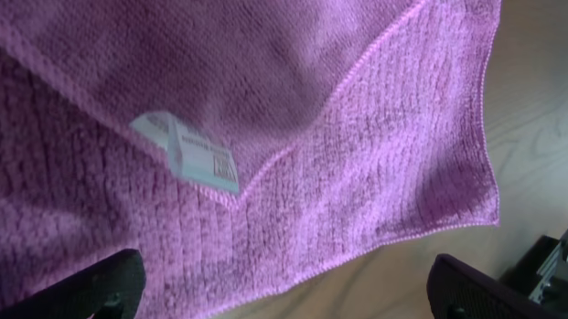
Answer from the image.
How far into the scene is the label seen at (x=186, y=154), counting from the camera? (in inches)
3.1 inches
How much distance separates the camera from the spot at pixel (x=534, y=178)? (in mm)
380 millimeters
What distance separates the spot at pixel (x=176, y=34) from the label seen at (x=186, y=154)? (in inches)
2.0 inches
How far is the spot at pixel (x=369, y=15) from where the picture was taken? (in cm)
14.4 centimeters
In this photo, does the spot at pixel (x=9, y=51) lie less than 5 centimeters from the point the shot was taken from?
No
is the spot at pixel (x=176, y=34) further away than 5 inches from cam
No
